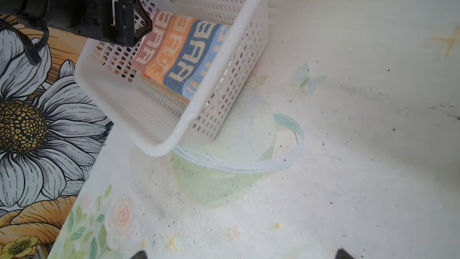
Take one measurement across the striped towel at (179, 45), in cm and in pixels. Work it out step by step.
Actual span ≈ 12.4 cm
Opposite edges: (161, 84), (193, 18)
Span in pixels = √((193 - 161)² + (84 - 18)²) = 73 px
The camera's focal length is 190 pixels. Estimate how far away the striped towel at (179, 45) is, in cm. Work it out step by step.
Distance from the camera = focal length × actual span / span in pixels = 190 × 12.4 / 73 = 32.3 cm
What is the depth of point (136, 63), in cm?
38.7
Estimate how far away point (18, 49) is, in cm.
34.2
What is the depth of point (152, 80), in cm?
38.3
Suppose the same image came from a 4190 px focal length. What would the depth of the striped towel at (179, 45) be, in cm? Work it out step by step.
Distance from the camera = focal length × actual span / span in pixels = 4190 × 12.4 / 73 = 711.7 cm
